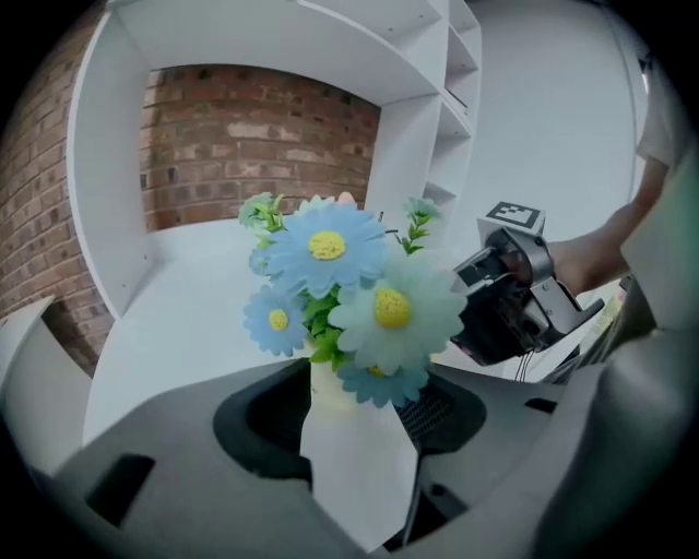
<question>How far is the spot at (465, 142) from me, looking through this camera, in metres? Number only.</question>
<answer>0.451</answer>
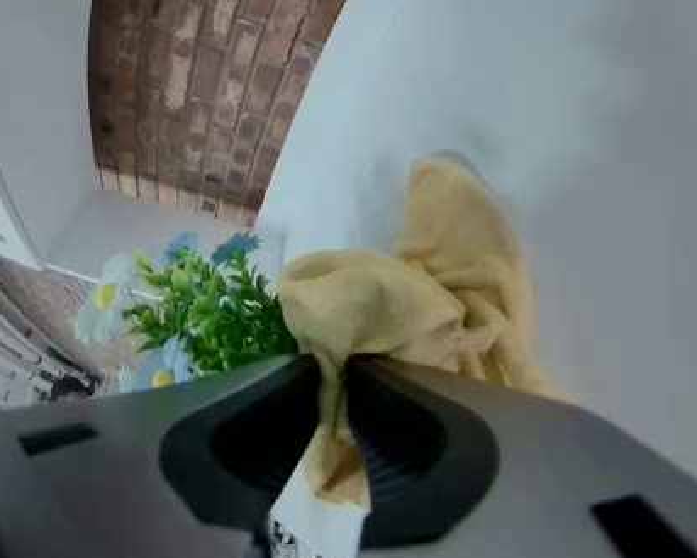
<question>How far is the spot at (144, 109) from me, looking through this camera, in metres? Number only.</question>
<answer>0.376</answer>
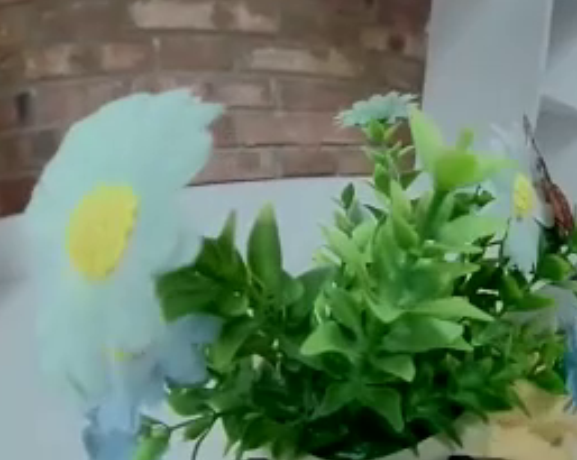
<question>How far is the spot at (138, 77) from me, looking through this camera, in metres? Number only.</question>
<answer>0.489</answer>
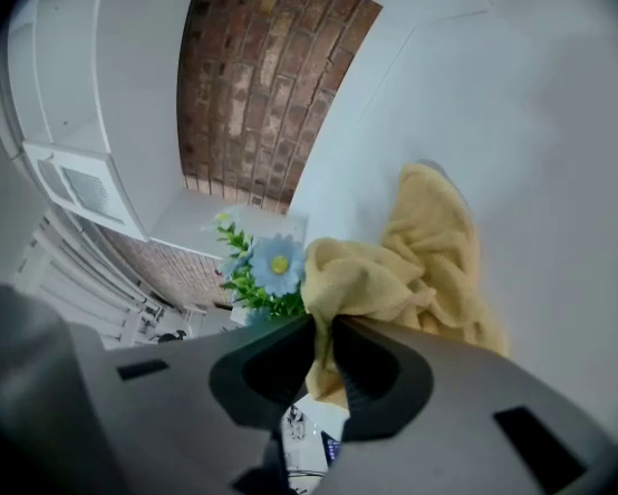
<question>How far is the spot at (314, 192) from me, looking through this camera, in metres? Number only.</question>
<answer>0.545</answer>
